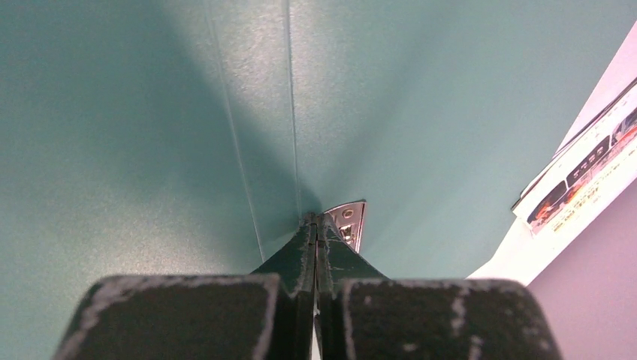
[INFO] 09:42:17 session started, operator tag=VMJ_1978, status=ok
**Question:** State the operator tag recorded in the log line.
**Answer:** The operator tag is VMJ_1978.

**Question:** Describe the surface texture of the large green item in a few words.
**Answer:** Slightly grainy, with straight crease lines

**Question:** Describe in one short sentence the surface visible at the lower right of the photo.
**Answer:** It is a plain, smooth surface with a pale pinkish-purple tint.

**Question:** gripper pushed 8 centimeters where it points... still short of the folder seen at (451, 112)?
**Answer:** No.

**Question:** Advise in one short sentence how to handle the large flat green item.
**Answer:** Grip it gently by an edge and keep it flat so that it doesn't bend.

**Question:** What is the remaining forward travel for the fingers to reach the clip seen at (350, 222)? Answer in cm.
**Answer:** Approx. 1.0 centimeters.

